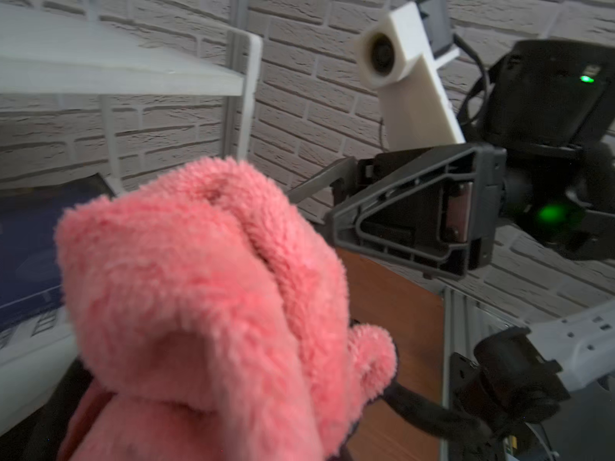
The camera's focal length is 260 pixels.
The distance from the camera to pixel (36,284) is 16 centimeters.
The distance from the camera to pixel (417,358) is 48 centimeters.
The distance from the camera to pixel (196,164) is 6 centimeters.
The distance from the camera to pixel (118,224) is 5 centimeters.
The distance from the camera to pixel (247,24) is 63 centimeters.
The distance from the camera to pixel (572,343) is 31 centimeters.
